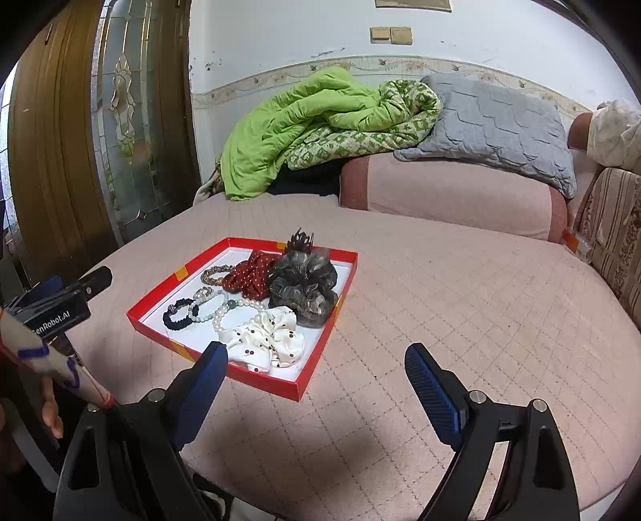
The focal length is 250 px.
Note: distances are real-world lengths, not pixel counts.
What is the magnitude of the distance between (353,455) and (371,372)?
0.294 ft

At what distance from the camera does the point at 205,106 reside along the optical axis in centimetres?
102.1

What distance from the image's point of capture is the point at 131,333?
27.4 cm

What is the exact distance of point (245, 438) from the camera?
0.174m

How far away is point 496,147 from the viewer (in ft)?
1.668

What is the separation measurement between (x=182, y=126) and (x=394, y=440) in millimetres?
1451

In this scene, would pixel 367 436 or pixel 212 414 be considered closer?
pixel 367 436

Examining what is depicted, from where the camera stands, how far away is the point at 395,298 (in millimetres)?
340

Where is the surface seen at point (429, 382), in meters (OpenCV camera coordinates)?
(0.043, 0.041, 0.082)

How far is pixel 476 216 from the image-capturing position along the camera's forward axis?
59.7cm

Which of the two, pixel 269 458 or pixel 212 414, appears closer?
pixel 269 458

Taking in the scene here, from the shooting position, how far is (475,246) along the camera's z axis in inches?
18.80

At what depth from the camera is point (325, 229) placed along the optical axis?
569 mm

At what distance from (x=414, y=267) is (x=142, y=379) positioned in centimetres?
44.4

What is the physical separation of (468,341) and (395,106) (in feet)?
2.241

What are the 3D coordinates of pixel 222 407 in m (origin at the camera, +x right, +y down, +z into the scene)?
(-0.089, 0.125, 0.199)

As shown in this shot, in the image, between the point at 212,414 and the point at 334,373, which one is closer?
the point at 212,414

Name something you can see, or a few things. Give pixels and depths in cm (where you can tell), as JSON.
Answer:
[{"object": "grey-brown scrunchie", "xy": [304, 285], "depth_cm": 29.1}, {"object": "black scrunchie", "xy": [181, 316], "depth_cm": 29.9}, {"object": "green quilt", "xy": [304, 123], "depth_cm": 75.2}, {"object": "pale bead bracelet", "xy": [206, 306]}, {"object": "pearl string", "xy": [240, 310]}, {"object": "grey pillow", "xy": [492, 123], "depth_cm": 50.6}]
